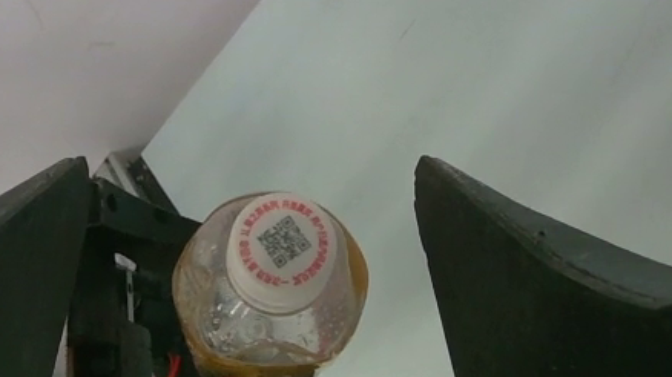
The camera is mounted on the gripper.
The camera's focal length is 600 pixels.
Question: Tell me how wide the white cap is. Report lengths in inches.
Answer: 1.2

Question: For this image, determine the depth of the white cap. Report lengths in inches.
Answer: 6.5

